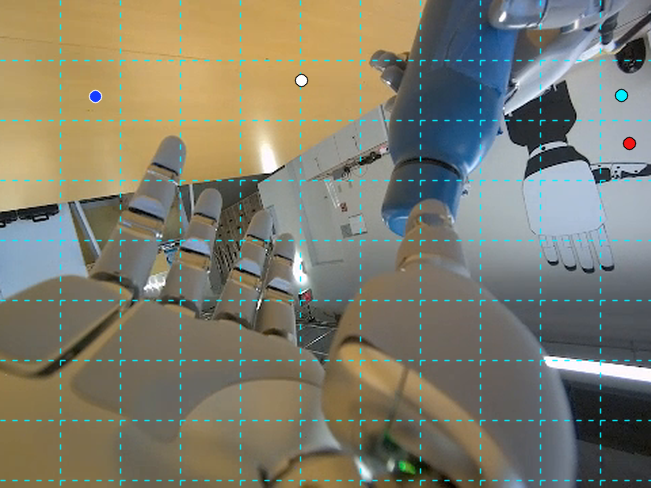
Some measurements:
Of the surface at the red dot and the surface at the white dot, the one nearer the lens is the surface at the white dot.
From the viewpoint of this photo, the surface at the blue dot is 2 ft away.
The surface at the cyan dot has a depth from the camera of 9 ft.
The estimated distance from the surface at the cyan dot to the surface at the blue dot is 12 ft.
